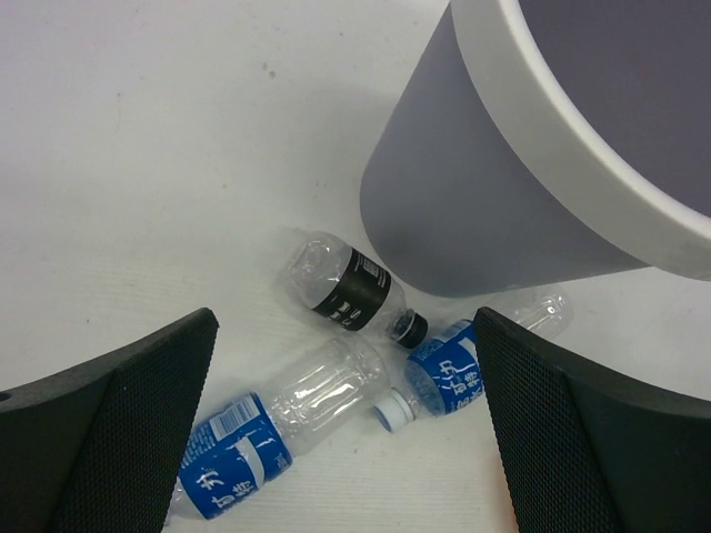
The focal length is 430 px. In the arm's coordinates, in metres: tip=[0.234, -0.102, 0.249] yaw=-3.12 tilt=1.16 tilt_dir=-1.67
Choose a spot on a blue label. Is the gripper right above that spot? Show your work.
Blue label: pixel (236, 452)
Going straight down, the gripper lands at: (272, 377)
Error right in the picture ≈ -0.026 m
Error up in the picture ≈ -0.053 m
Picture right, in the arm's axes = (cos(yaw), sin(yaw)) = (cos(-3.12), sin(-3.12)) = (-1.000, -0.022)
Picture up, in the arm's axes = (-sin(yaw), cos(yaw)) = (0.022, -1.000)
Move = error right · picture right + error up · picture up = -0.026 · (-1.000, -0.022) + (-0.053) · (0.022, -1.000) = (0.025, 0.054) m
New position = tip + move = (0.234, -0.102) + (0.025, 0.054) = (0.259, -0.048) m
Distance to move = √(0.025² + 0.054²) = 0.060 m
Lined up (within 0.02 m)? 0.060 ≥ 0.02, so no
